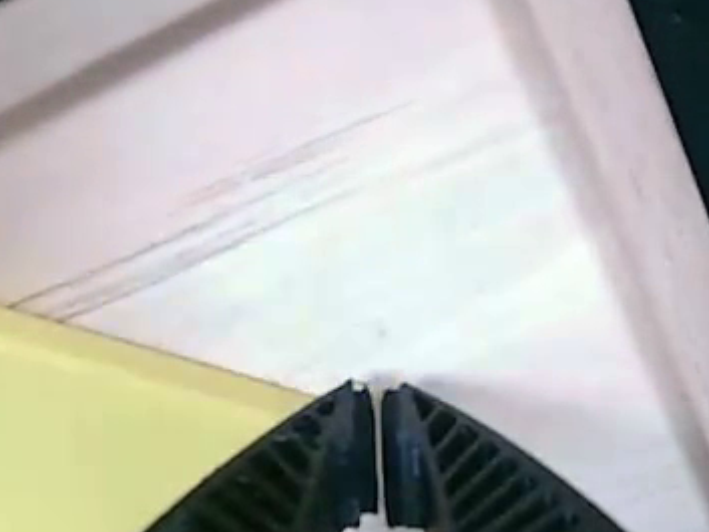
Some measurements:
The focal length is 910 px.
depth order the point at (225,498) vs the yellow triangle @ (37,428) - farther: yellow triangle @ (37,428)
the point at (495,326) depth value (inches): 5.1
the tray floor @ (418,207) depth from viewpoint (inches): 4.9
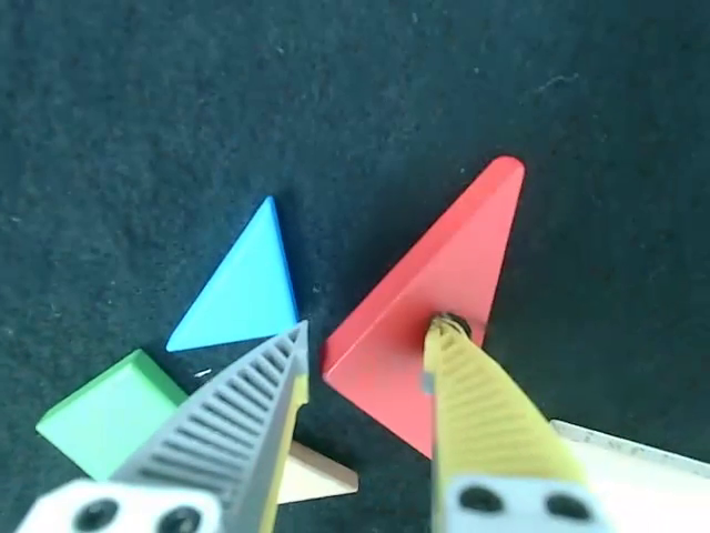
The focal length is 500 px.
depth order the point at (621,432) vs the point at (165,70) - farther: point at (621,432)
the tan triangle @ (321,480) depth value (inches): 5.3
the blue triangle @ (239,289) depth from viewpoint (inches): 4.6
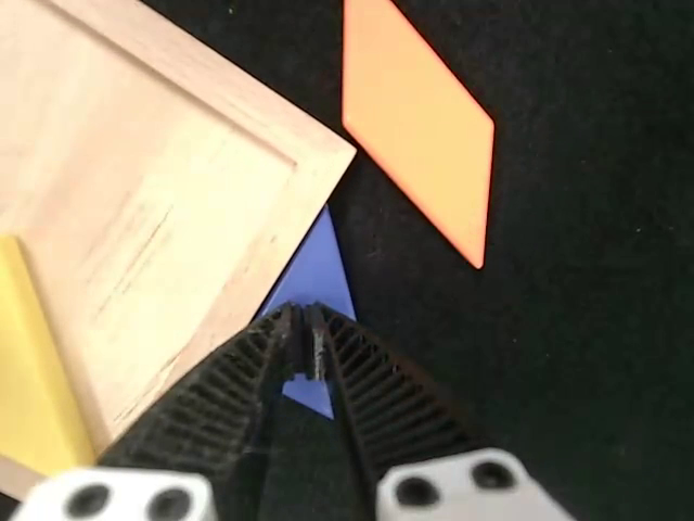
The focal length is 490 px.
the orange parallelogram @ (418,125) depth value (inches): 4.8
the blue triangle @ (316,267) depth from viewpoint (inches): 5.1
